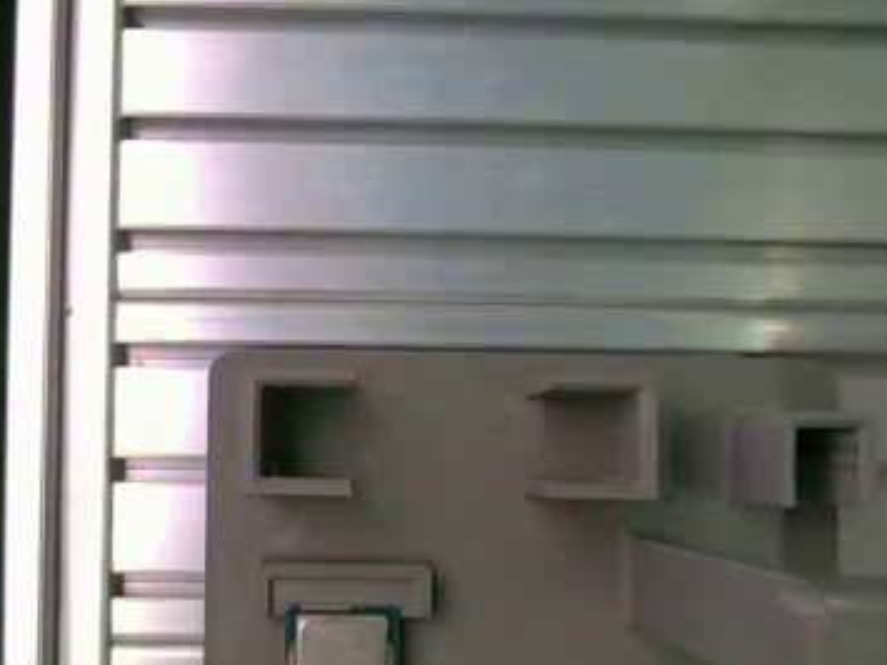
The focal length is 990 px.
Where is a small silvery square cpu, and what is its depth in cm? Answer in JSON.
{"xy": [343, 651], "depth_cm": 32.4}
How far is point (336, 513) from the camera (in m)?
0.34
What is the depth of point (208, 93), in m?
0.35
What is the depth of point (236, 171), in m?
0.35
